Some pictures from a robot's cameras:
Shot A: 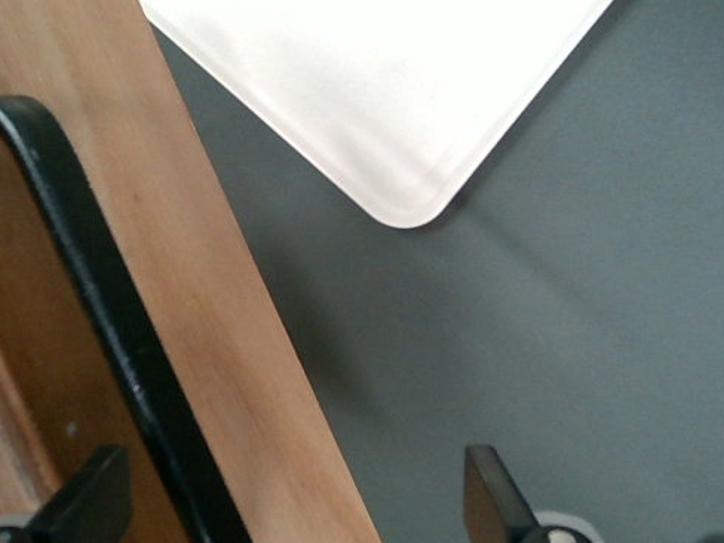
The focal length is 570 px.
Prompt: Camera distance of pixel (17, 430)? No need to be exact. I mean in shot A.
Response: 6 inches

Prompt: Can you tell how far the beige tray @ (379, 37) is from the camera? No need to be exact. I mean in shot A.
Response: 14 inches

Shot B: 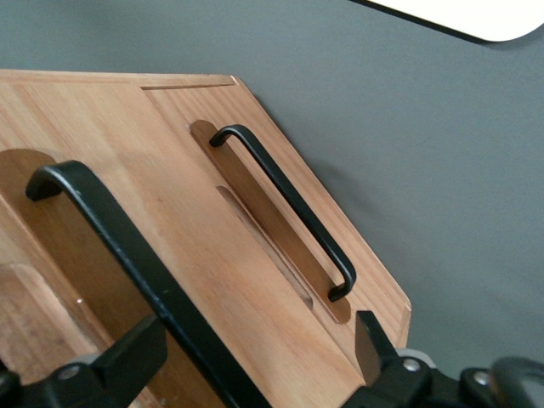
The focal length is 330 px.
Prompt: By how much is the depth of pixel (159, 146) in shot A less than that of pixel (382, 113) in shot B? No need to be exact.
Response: 4 inches

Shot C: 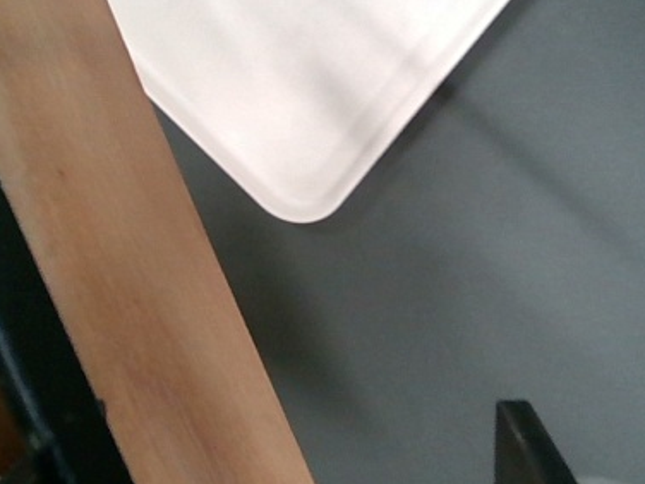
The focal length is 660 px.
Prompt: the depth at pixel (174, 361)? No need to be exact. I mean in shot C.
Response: 7 inches

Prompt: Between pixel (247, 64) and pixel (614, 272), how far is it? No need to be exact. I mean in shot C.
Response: 9 inches

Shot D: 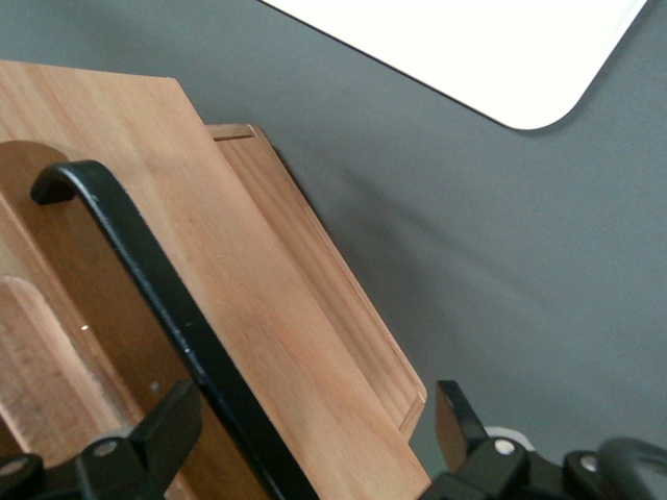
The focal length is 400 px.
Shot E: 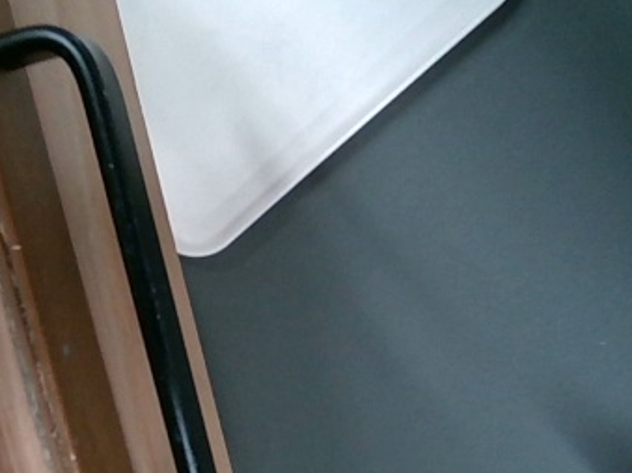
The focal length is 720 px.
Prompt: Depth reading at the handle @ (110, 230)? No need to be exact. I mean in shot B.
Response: 5 inches

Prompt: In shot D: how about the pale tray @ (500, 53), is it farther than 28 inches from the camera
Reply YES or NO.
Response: NO

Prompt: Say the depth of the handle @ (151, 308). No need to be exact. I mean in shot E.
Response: 7 inches

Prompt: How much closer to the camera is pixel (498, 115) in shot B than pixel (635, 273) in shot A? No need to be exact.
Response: 2 inches

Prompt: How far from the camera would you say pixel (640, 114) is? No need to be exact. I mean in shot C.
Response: 12 inches

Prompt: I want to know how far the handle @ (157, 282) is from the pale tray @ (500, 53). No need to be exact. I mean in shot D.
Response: 11 inches

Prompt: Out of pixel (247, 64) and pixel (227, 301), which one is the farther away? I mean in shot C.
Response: pixel (247, 64)

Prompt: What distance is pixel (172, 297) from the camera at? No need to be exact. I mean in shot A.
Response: 8 inches

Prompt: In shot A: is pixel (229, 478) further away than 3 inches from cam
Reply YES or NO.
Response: YES

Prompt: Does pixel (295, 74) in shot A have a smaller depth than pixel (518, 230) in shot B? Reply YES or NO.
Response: NO

